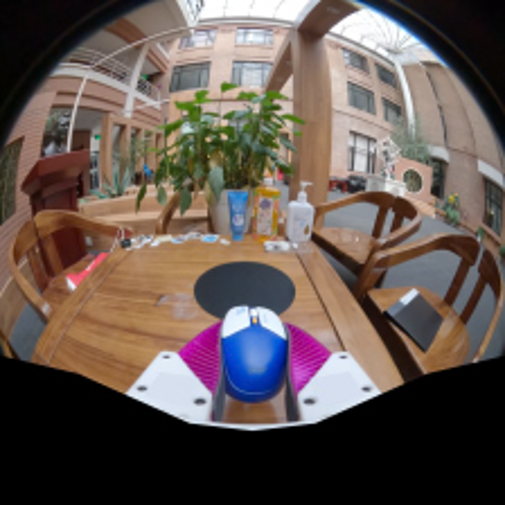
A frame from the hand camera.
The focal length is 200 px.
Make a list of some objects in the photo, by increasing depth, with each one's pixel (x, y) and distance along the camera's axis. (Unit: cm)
1. black round mat: [219, 289], 40.3 cm
2. yellow bottle: [264, 197], 58.4 cm
3. blue tube: [237, 201], 59.6 cm
4. white pump bottle: [300, 213], 61.1 cm
5. green potted plant: [213, 154], 87.9 cm
6. wooden chair: [167, 213], 99.3 cm
7. wooden chair: [352, 249], 102.2 cm
8. white statue: [388, 152], 435.8 cm

